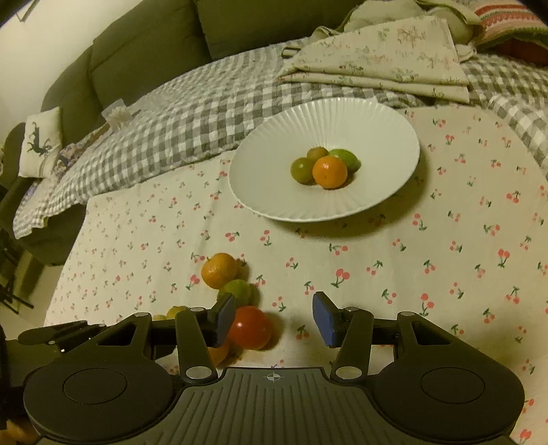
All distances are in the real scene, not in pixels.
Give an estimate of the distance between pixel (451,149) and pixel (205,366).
Approximately 12.2 in
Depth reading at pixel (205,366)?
Approximately 2.4 in
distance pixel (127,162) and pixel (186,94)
Approximately 8.4 in
